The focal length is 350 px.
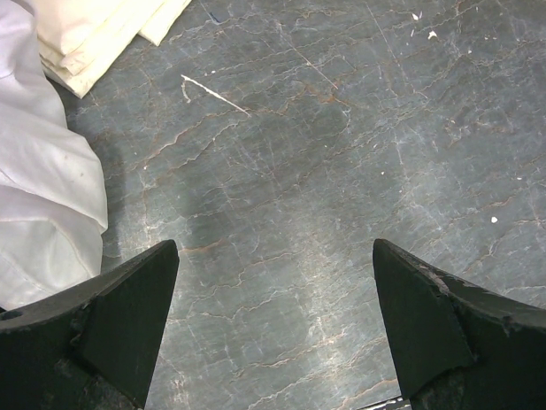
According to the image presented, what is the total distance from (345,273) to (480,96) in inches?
9.25

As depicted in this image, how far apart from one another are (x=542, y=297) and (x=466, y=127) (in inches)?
7.96

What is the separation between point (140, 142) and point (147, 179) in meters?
0.03

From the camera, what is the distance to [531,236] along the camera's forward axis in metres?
0.36

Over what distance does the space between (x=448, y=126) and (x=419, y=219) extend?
0.331 feet

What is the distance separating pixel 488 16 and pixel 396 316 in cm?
38.9

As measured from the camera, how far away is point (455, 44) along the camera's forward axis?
0.35 metres

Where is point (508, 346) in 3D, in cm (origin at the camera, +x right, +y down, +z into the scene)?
(4.2, 2.6, 6.1)

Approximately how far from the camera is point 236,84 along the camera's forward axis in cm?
31.0

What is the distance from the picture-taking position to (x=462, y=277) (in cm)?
34.8

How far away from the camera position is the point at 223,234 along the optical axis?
0.31 m

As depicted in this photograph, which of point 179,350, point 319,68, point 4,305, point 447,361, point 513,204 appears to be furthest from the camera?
point 513,204

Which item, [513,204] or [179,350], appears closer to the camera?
[179,350]

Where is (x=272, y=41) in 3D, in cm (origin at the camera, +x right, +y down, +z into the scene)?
(-0.1, -15.1, 31.7)

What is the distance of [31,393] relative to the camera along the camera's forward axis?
6.4 cm

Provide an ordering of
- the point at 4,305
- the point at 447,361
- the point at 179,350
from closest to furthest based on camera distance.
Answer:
the point at 447,361
the point at 4,305
the point at 179,350

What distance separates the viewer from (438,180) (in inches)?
13.59

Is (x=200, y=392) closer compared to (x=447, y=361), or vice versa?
(x=447, y=361)

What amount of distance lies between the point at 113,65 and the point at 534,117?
0.43m

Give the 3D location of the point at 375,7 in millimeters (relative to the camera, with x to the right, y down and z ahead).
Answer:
(102, -196, 336)

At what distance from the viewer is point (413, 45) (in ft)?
1.13

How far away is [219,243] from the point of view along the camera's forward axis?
30.5cm
